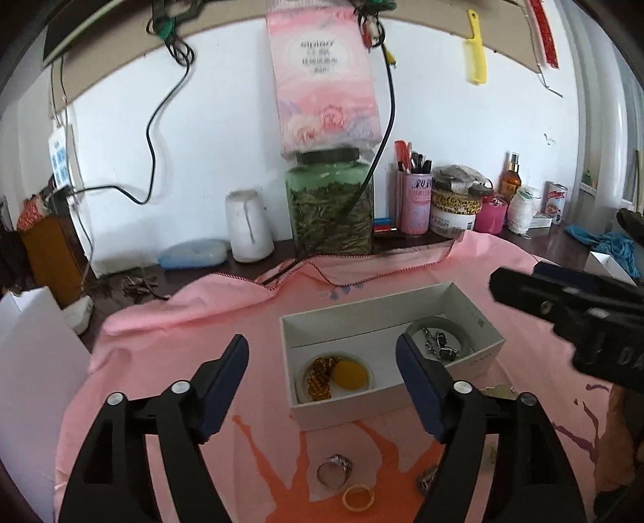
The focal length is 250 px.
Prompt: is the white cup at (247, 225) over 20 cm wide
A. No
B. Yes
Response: A.

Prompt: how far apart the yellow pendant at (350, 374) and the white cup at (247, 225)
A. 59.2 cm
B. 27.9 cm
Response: B.

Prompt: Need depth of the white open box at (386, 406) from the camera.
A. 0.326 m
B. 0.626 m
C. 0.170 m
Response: C.

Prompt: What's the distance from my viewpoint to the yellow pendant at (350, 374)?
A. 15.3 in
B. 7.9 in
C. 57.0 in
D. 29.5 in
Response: B.

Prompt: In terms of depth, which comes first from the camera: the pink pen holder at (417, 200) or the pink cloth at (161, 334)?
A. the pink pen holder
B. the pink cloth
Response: B.

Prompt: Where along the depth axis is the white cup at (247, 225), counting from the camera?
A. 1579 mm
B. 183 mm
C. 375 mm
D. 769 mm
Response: C.

